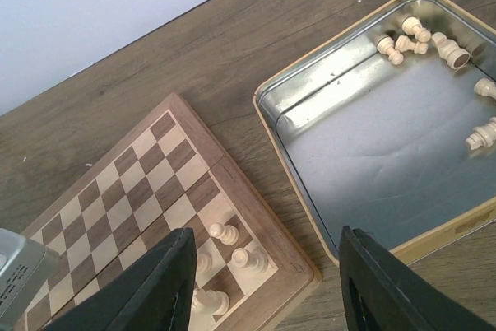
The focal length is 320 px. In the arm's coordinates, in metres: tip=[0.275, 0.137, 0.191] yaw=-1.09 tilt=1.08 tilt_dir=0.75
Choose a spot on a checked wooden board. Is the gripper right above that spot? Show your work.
Checked wooden board: pixel (167, 178)
Spot straight below the gripper: (375, 304)
Error right in the image ≈ -0.189 m
Error up in the image ≈ 0.124 m
Image right, in the arm's axes = (cos(yaw), sin(yaw)) = (cos(-1.09), sin(-1.09)) = (0.462, -0.887)
Image up, in the arm's axes = (-sin(yaw), cos(yaw)) = (0.887, 0.462)
Move = error right × image right + error up × image up = -0.189 × (0.462, -0.887) + 0.124 × (0.887, 0.462) = (0.023, 0.225) m
Target = tip + move = (0.275, 0.137) + (0.023, 0.225) = (0.298, 0.362) m
Distance to move = √(0.023² + 0.225²) = 0.226 m
Lined up (within 0.02 m)? 0.226 ≥ 0.02, so no
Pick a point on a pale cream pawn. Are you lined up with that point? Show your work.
Pale cream pawn: pixel (387, 44)
Spot straight below the gripper: (375, 304)
Error right in the image ≈ 0.054 m
Error up in the image ≈ 0.220 m
Image right, in the arm's axes = (cos(yaw), sin(yaw)) = (cos(-1.09), sin(-1.09)) = (0.462, -0.887)
Image up, in the arm's axes = (-sin(yaw), cos(yaw)) = (0.887, 0.462)
Move = error right × image right + error up × image up = 0.054 × (0.462, -0.887) + 0.220 × (0.887, 0.462) = (0.220, 0.054) m
Target = tip + move = (0.275, 0.137) + (0.220, 0.054) = (0.495, 0.191) m
Distance to move = √(0.220² + 0.054²) = 0.227 m
Lined up (within 0.02 m)? 0.227 ≥ 0.02, so no
